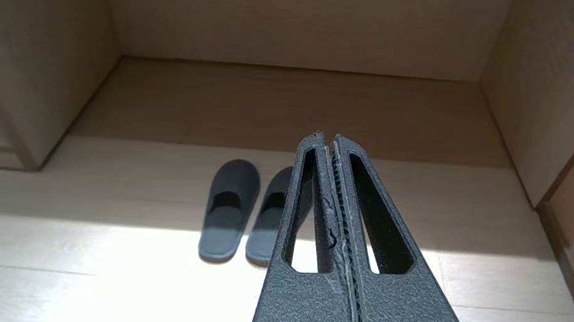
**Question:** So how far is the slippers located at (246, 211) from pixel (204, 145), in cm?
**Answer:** about 24.9 cm

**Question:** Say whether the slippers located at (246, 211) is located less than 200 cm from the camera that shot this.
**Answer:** yes

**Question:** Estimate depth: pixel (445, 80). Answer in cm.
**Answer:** about 128.3 cm

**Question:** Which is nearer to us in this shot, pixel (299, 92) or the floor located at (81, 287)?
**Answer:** the floor located at (81, 287)

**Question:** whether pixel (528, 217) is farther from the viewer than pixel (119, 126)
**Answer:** no

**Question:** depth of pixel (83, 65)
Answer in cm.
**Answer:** about 112.4 cm

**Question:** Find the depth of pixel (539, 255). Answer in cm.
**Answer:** about 83.9 cm

